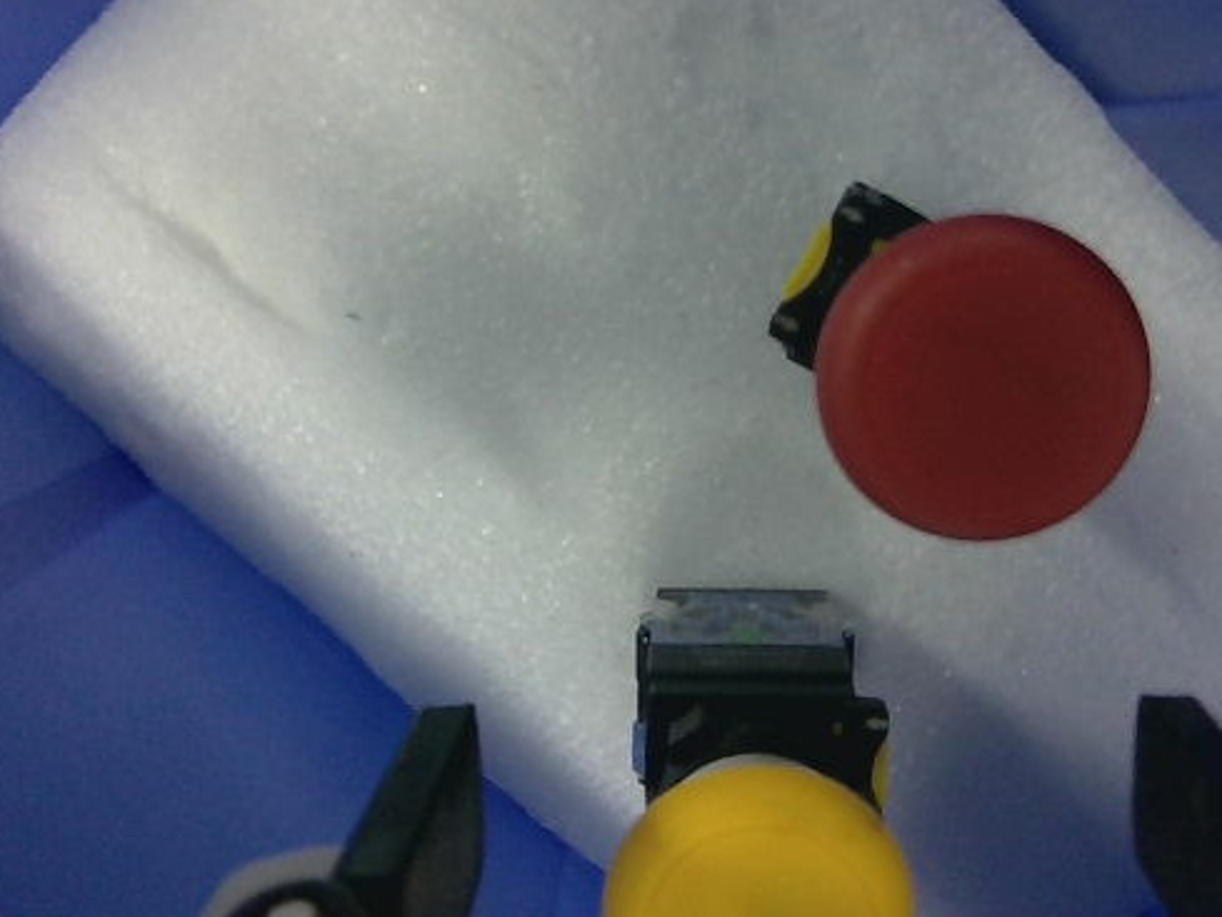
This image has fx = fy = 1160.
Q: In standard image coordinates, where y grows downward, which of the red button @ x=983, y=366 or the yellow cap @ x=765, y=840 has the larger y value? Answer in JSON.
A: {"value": "the yellow cap"}
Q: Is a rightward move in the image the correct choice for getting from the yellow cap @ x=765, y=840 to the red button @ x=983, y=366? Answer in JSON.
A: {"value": "yes"}
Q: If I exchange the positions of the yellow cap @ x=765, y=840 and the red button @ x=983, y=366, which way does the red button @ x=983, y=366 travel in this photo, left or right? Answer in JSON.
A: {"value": "left"}
